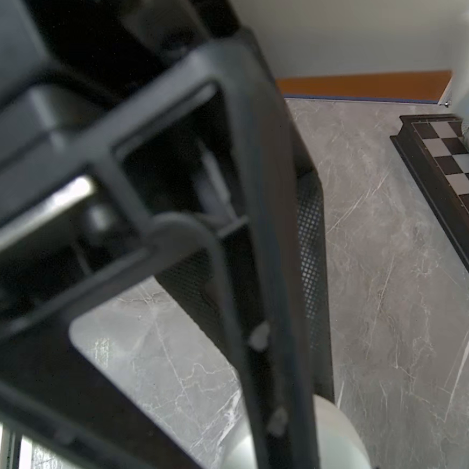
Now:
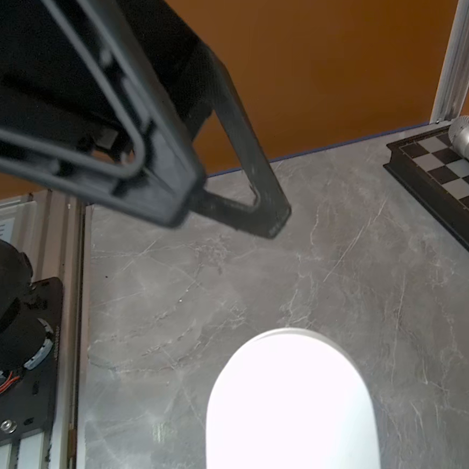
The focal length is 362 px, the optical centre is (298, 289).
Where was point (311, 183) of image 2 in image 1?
[315, 135]
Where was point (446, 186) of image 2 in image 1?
[449, 177]
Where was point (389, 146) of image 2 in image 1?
[402, 118]
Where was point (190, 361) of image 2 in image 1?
[166, 298]
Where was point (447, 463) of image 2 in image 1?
[402, 444]
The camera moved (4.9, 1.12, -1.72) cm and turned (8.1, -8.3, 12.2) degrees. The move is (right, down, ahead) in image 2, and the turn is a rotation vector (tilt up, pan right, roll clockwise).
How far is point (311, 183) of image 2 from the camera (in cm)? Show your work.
Same point in image 1: (315, 135)
Lens distortion: small, but non-square pixels can throw off triangulation
Estimated depth ≈ 59.8 cm
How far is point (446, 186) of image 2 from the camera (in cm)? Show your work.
Same point in image 1: (449, 177)
Lens distortion: small, but non-square pixels can throw off triangulation
Estimated depth ≈ 52.4 cm
